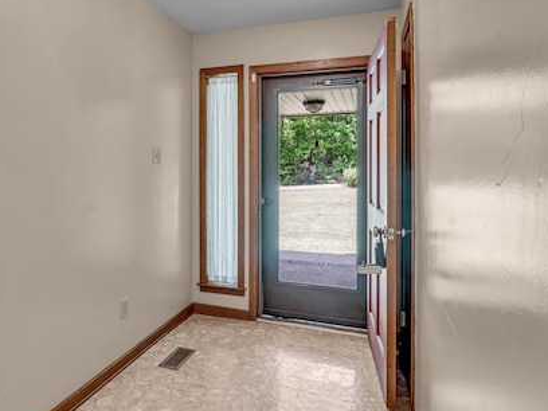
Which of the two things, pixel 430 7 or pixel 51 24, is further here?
pixel 51 24

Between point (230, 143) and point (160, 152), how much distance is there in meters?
0.69

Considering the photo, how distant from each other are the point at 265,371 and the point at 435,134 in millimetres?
1806

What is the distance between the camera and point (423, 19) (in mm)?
1750

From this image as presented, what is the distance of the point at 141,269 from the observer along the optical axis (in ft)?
8.96

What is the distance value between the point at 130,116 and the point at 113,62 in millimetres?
347

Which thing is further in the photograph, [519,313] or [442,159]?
[442,159]

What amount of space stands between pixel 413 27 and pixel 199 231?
7.22ft

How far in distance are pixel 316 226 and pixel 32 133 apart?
2.76 meters

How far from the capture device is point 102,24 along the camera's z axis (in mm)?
2255

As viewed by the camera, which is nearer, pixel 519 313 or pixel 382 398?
pixel 519 313

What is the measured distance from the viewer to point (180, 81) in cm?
324

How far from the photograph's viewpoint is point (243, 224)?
341 cm

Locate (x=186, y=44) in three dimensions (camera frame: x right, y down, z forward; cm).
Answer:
(-73, -132, 332)

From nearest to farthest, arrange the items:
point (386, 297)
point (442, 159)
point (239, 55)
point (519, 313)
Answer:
point (519, 313), point (442, 159), point (386, 297), point (239, 55)

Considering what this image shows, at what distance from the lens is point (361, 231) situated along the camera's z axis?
11.2 ft

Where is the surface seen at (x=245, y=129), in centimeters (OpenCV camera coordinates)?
(-25, -62, 336)

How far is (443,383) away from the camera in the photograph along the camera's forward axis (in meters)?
1.35

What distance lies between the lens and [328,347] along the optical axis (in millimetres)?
3028

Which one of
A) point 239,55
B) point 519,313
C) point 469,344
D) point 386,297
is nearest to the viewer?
point 519,313

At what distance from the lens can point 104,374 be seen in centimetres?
233

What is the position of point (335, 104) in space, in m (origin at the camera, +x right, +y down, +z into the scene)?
(0.50, -0.86, 3.57)

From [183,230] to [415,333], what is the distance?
6.29 ft
